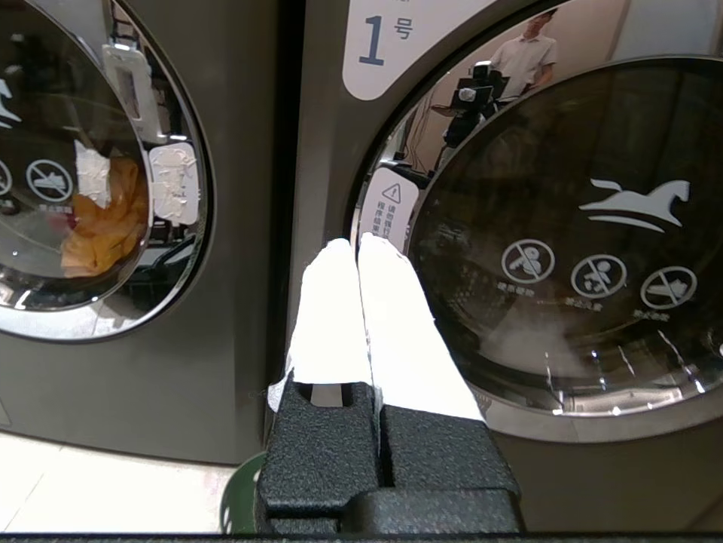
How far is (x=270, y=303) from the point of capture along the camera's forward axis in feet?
2.437

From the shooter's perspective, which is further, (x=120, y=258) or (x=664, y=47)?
(x=120, y=258)

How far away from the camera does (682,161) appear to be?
0.511m

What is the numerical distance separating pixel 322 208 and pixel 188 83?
0.201 metres

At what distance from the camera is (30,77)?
524mm

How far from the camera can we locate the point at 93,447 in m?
0.976

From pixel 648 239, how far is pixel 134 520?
3.080ft

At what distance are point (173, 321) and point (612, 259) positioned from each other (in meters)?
0.586

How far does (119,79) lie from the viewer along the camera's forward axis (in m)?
0.517

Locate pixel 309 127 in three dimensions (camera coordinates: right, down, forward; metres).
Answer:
(-0.060, -0.158, 0.538)

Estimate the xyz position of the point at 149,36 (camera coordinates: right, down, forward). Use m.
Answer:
(-0.221, -0.244, 0.492)

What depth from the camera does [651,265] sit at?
0.576 m

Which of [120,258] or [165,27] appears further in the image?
[120,258]

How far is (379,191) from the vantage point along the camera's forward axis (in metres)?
0.541

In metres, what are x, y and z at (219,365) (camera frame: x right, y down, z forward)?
(-0.231, 0.150, 0.772)

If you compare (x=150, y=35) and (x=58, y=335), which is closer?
(x=150, y=35)

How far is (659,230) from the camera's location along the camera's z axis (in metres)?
0.552

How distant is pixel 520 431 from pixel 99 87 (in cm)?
71.9

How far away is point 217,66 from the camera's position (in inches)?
19.90

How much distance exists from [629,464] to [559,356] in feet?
0.873

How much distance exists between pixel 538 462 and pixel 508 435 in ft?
0.298
